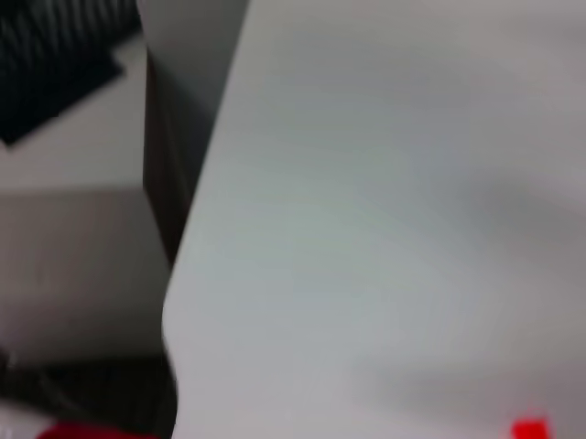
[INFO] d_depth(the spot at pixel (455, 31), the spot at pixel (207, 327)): 114 millimeters
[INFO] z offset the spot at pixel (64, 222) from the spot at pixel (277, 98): 340 millimeters
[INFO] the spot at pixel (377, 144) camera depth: 374 millimeters
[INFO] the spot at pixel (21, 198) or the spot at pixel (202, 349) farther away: the spot at pixel (21, 198)
